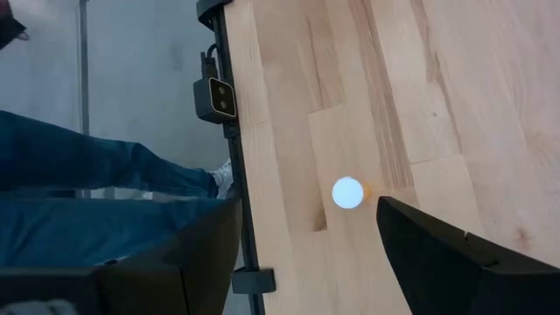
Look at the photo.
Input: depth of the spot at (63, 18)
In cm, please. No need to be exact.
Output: approximately 205 centimeters
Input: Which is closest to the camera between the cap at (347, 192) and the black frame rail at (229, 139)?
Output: the cap
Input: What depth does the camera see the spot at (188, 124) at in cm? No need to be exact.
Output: approximately 145 centimeters
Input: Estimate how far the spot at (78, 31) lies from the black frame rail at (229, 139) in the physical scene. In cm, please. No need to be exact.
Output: approximately 226 centimeters
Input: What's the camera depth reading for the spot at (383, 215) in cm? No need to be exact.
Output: approximately 10 centimeters
